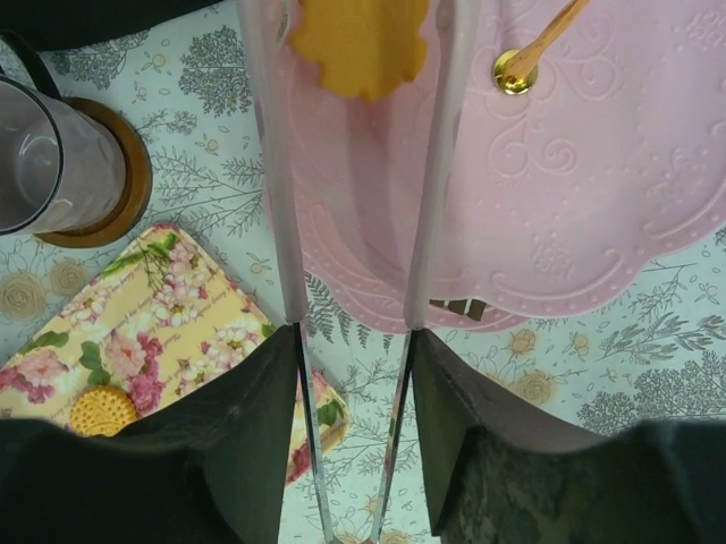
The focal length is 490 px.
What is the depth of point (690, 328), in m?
0.374
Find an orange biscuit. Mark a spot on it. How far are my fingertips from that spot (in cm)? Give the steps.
Where the fingertips would meet: at (354, 338), depth ≈ 14.9 cm
Orange biscuit: at (360, 45), depth ≈ 11.5 cm
Forward = object depth - fingertip depth = 11.5 - 14.9 = -3.4 cm
Right of the fingertips ≈ 0.1 cm
Down from the fingertips ≈ -7.3 cm
Distance = √(forward² + right² + down²) = √((-3.4)² + 0.1² + (-7.3)²) = 8.1 cm
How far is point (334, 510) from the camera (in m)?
0.394
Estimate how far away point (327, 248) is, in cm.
15.8
